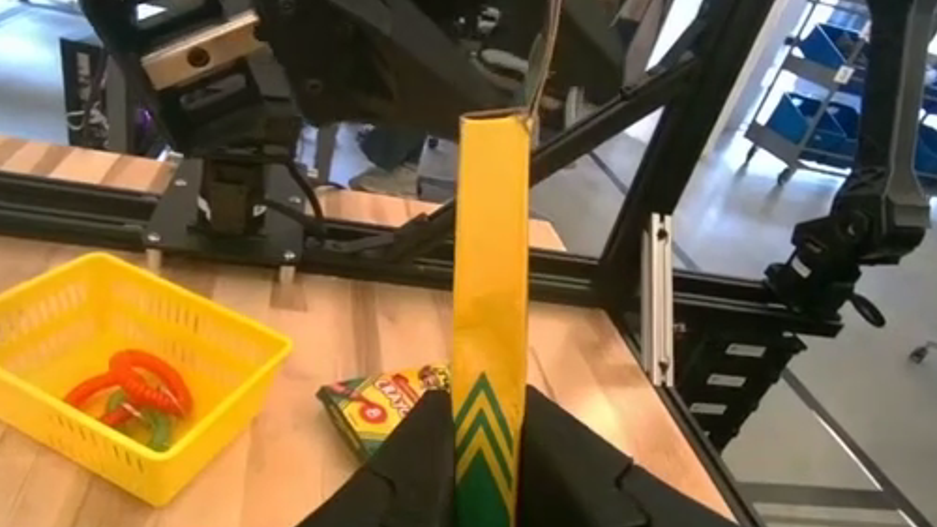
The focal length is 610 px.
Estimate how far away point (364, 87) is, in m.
0.18
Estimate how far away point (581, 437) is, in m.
0.08
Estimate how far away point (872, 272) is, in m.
3.23
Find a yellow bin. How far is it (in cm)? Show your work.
Pixel: (34, 340)
Edge pixels: (50, 448), (148, 272)
Apparent size = √((148 - 50)² + (448 - 272)²) = 201 px
Physical size ≈ 11.8 cm
Distance from the camera = focal length · physical size / apparent size = 610 · 11.8 / 201 = 35.8 cm
